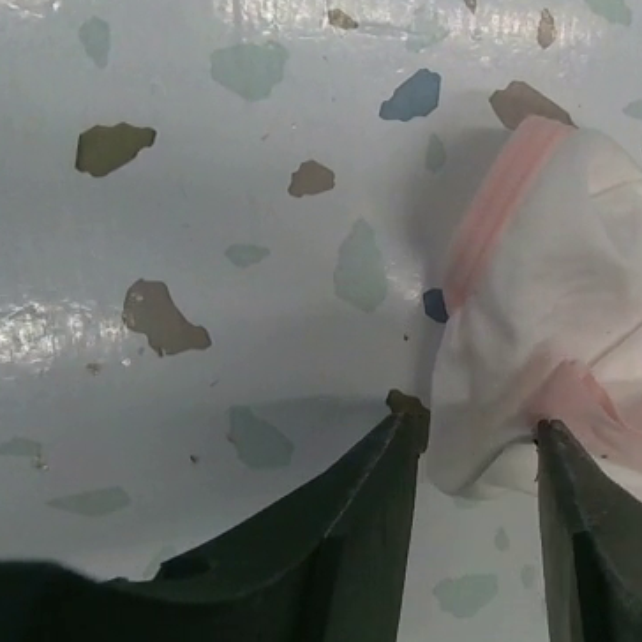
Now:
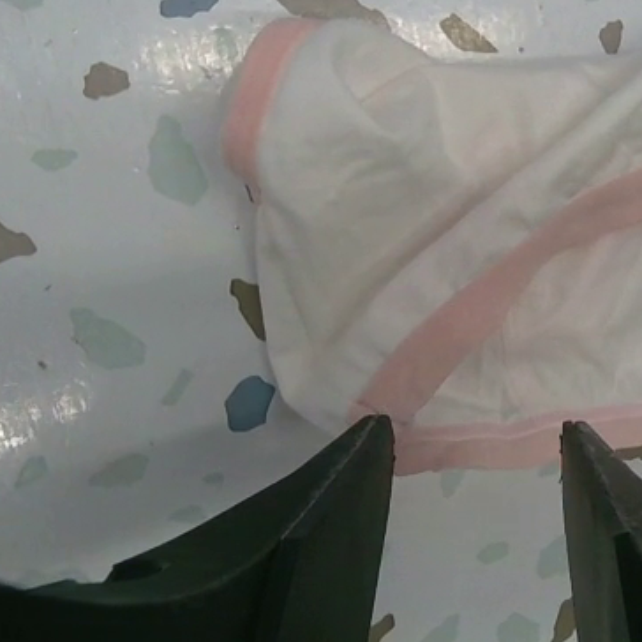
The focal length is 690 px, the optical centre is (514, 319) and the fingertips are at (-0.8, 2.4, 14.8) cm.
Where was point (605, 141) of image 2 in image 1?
out of view
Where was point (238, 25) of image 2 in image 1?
[451, 134]
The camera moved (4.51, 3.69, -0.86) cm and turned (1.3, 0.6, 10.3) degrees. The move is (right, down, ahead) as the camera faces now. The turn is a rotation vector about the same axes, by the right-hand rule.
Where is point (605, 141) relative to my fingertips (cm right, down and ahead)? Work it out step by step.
Match in image 1: out of view, so can't triangulate
Estimated depth: about 20.1 cm
Right of the camera = (x - centre x) * depth / focal length = (605 - 514) * 20.1 / 690 = 2.7 cm
Down from the camera = (y - centre y) * depth / focal length = (141 - 319) * 20.1 / 690 = -5.2 cm
Offset = (right, down, depth) - fingertips = (2.7, -5.2, 20.1) - (-0.8, 2.4, 14.8) = (3.5, -7.6, 5.3) cm
Between the fingers? no
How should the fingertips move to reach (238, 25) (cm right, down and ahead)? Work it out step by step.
Match in image 1: (451, 134)
Lens distortion: small
Corrected for the turn = (451, 134) rotated by (-1.3, -0.6, -10.3) degrees = (414, 165)
Parallax in x = 414 - 238 = 176 px
Pixels from centre = 414 - 514 = -100 px
Depth = (focal length * move right - pixels from centre * move ahead) / parallax = (690 * 4.51 - (-100) * (-0.86)) / 176 = (3111.9 - 86) / 176 = 3025.9 / 176 = 17.2 cm
Right of the camera = (x - centre x) * depth / focal length = (238 - 514) * 17.2 / 690 = -6.9 cm
Down from the camera = (y - centre y) * depth / focal length = (25 - 319) * 17.2 / 690 = -7.3 cm
Offset = (right, down, depth) - fingertips = (-6.9, -7.3, 17.2) - (-0.8, 2.4, 14.8) = (-6.1, -9.7, 2.4) cm
Between the fingers? no
